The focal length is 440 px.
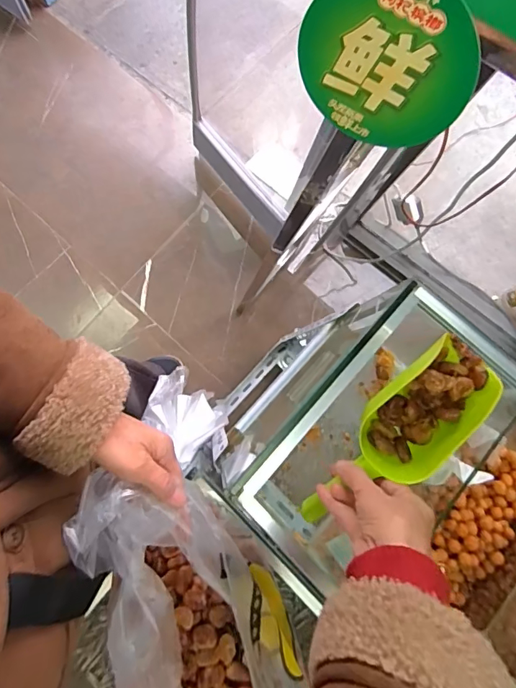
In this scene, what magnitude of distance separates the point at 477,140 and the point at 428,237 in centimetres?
44.2

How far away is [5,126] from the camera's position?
1249mm

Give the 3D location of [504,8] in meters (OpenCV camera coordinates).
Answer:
(0.149, -0.206, 0.252)

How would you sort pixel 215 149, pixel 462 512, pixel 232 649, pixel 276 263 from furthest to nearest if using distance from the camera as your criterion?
pixel 276 263, pixel 215 149, pixel 462 512, pixel 232 649

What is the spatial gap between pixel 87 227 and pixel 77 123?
0.373m

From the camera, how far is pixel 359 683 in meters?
0.303

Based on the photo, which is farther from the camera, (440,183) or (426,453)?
(440,183)

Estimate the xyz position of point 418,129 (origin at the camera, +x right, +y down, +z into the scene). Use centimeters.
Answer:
(8.8, -12.4, 24.2)

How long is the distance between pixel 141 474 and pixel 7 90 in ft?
4.970

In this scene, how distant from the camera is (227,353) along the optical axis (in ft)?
4.274

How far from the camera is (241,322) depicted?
1334 millimetres

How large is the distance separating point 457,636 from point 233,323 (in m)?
1.067

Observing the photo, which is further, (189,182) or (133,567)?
(189,182)

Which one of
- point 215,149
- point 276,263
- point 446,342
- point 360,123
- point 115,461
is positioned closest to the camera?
point 360,123

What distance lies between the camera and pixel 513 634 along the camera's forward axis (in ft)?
1.995

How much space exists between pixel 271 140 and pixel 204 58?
1.426ft

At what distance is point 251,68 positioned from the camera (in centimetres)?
136.8

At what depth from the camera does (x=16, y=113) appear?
127.0cm

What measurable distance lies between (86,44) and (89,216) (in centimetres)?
65.9

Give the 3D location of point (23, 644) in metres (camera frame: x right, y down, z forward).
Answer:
(-0.183, 0.219, 0.370)

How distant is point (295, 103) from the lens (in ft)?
4.592

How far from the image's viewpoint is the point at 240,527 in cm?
57.7
